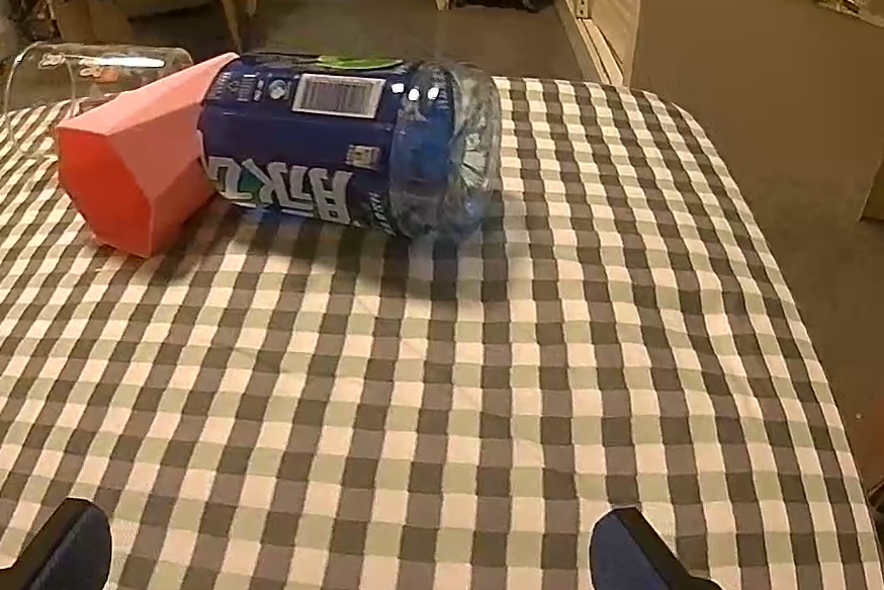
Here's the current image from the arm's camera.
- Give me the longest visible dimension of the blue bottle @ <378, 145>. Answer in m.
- 0.117 metres
